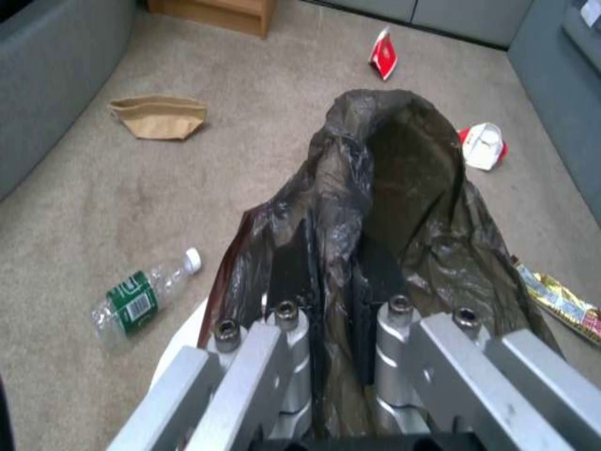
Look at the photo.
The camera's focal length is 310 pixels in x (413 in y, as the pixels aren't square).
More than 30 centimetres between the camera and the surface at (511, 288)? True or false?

false

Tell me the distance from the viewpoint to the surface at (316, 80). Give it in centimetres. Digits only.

97.5

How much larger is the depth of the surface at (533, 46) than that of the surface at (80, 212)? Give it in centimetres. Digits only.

49.8

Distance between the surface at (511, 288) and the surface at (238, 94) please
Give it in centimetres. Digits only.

80.7

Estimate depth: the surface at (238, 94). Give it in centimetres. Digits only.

87.7

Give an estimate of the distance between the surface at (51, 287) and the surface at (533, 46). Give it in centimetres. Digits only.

151.4

